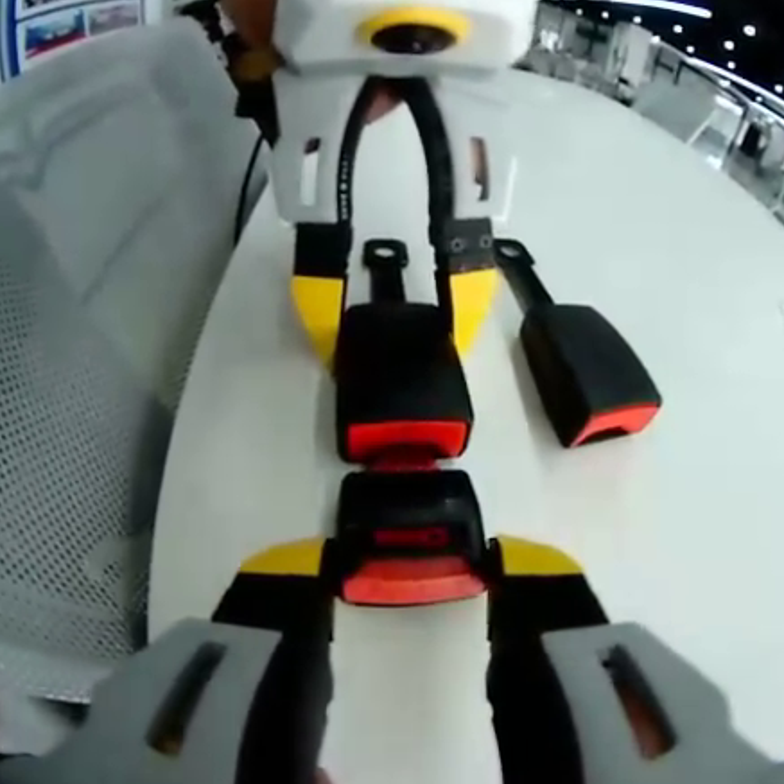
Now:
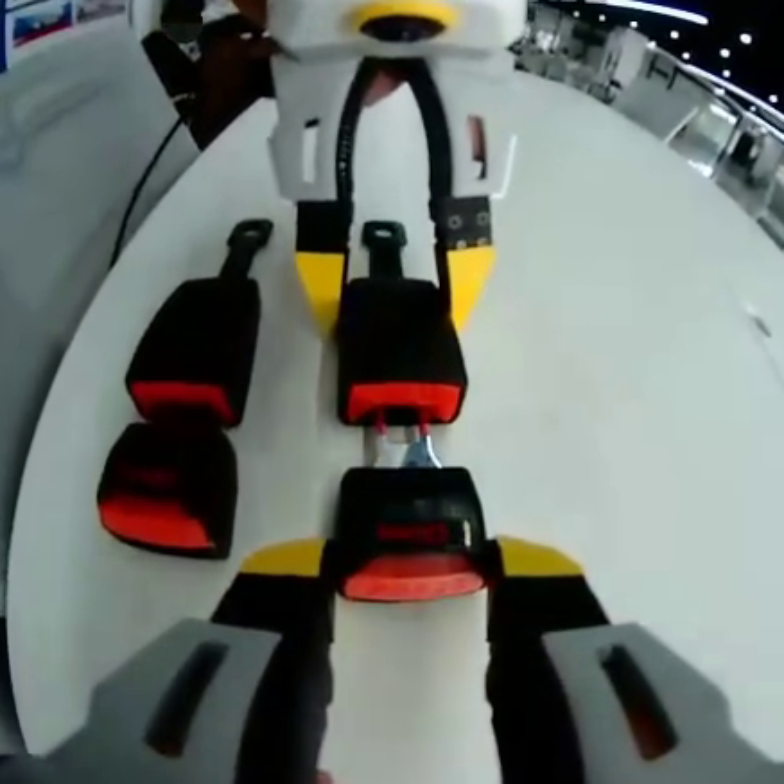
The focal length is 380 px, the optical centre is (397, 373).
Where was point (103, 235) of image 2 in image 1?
[197, 246]
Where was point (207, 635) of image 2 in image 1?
on the gripper
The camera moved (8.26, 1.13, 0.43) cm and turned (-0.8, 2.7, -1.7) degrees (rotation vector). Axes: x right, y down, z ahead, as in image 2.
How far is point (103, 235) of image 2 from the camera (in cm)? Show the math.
Same point in image 1: (197, 246)
Lens distortion: too large to triangulate
Depth ≈ 21.6 cm
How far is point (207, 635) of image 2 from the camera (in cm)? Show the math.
Same point in image 1: it moves with the camera, so can't triangulate
Depth ≈ 5.3 cm
